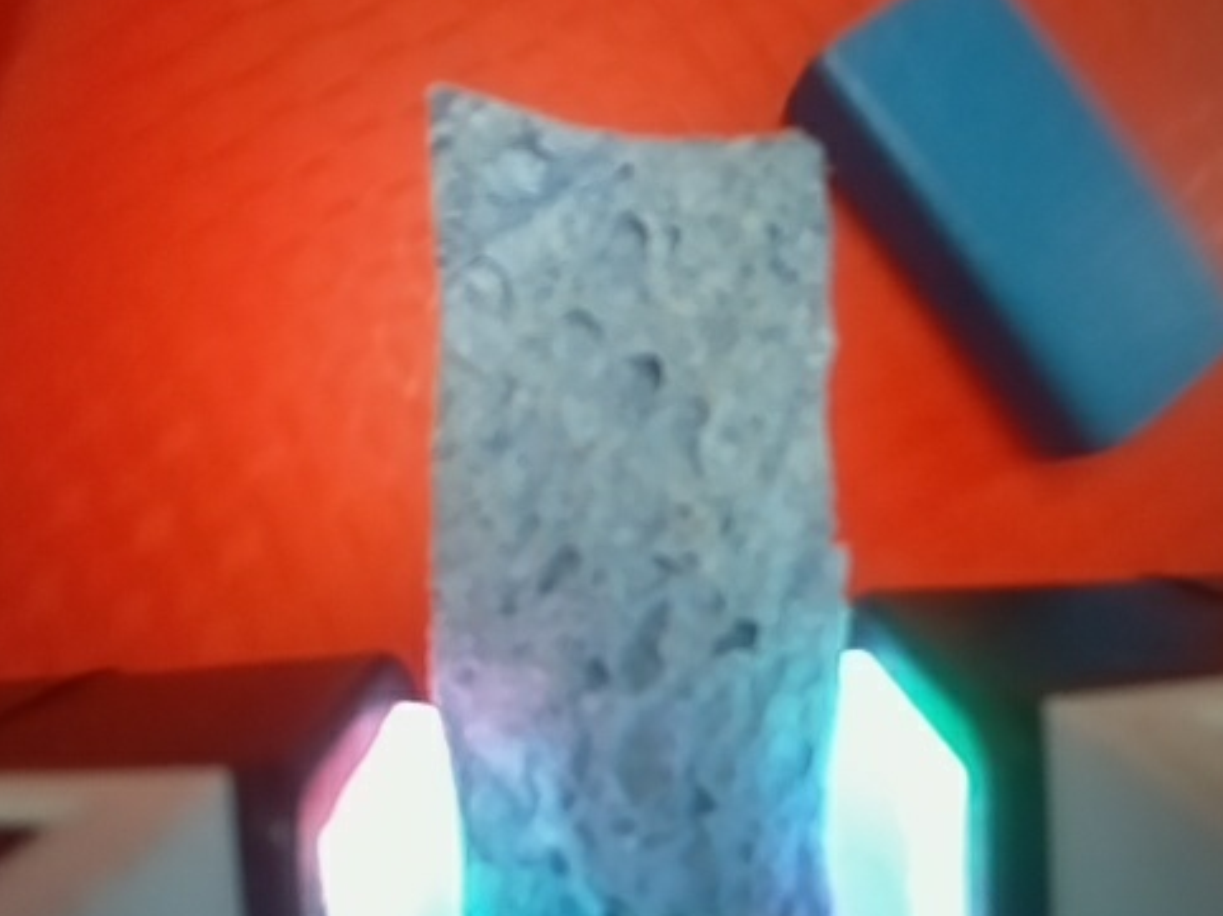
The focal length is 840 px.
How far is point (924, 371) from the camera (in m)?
0.113
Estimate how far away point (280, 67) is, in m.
0.106
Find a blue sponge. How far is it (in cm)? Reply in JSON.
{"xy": [993, 178], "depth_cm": 10.0}
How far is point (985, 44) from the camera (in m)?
0.102
